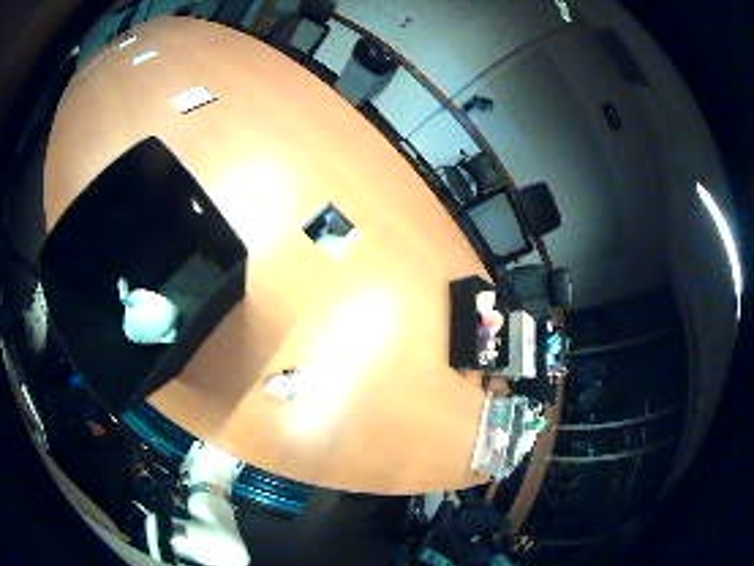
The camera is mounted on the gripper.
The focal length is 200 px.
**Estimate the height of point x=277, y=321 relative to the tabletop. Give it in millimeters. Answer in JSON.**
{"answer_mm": 0}

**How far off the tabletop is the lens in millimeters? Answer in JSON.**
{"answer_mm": 545}

